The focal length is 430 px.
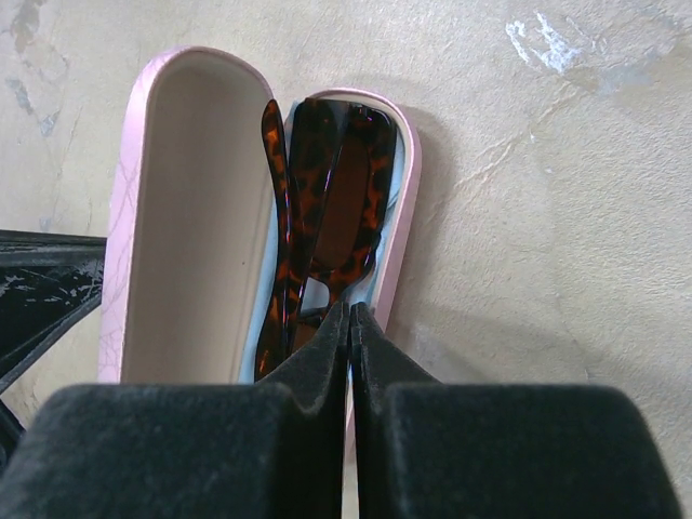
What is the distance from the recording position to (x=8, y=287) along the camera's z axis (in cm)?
12.9

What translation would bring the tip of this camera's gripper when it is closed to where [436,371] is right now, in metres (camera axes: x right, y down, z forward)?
(0.033, 0.025, 0.014)

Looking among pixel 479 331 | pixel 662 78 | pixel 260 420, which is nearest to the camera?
pixel 260 420

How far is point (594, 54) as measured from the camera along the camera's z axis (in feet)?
0.42

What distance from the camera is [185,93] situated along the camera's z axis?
5.08 inches

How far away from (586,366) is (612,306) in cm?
2.1

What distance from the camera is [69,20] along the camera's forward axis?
0.26 m

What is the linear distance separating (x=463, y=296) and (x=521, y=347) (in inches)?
1.04

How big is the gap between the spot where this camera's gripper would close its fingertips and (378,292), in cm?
1.3

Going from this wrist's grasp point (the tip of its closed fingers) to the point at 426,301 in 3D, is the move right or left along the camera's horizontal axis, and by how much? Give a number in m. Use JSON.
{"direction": "right", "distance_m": 0.029}

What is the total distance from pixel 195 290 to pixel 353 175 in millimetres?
70

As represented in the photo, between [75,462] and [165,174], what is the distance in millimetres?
114

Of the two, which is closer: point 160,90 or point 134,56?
point 160,90

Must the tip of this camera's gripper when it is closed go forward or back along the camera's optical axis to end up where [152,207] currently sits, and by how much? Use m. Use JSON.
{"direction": "back", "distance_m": 0.021}

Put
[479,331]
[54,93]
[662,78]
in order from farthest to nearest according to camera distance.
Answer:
[54,93]
[479,331]
[662,78]

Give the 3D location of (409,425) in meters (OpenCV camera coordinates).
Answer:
(0.004, 0.012, 0.033)

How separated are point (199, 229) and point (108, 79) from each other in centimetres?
16.4

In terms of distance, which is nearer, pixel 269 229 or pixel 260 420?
pixel 260 420

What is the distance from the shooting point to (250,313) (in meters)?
0.17

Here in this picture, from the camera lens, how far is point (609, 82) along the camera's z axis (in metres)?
0.13

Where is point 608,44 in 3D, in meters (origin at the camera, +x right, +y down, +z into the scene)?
(0.076, -0.066, 0.125)

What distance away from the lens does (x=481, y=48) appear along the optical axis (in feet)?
0.47

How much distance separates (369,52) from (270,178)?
0.06 metres

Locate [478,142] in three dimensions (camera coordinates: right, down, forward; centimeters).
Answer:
(4.3, -4.3, 14.7)

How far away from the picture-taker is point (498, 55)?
14.1 cm

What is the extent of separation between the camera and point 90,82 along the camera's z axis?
0.837ft

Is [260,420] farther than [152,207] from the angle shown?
No
